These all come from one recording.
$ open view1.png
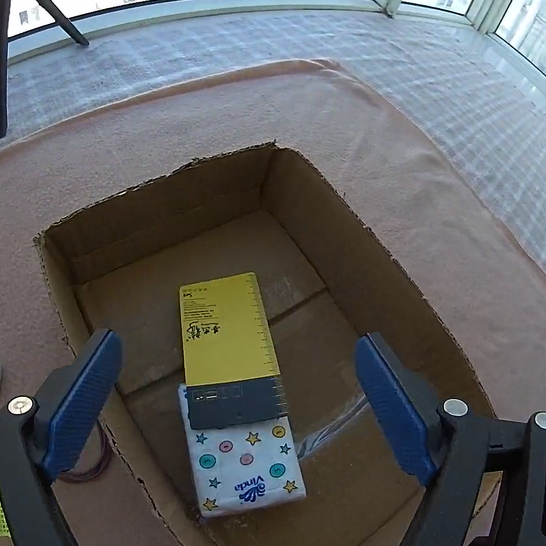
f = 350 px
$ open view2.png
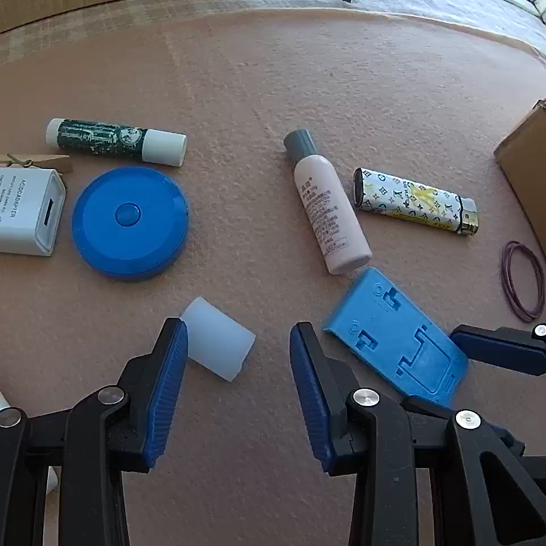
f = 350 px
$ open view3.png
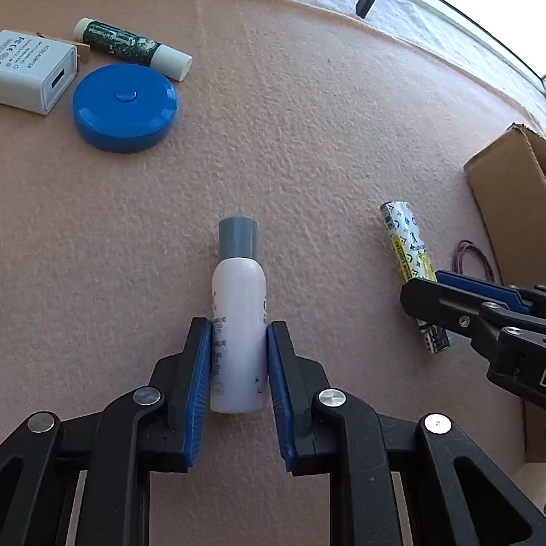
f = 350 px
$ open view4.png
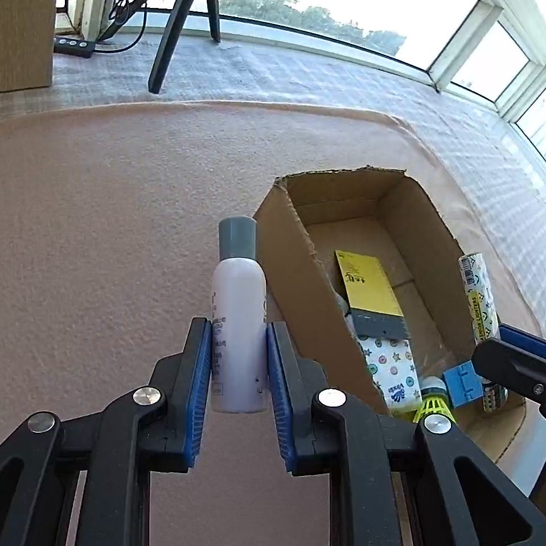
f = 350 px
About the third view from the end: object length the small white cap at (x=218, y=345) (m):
0.030
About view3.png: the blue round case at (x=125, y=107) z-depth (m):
0.143
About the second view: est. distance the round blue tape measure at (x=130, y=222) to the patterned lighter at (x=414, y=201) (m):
0.139
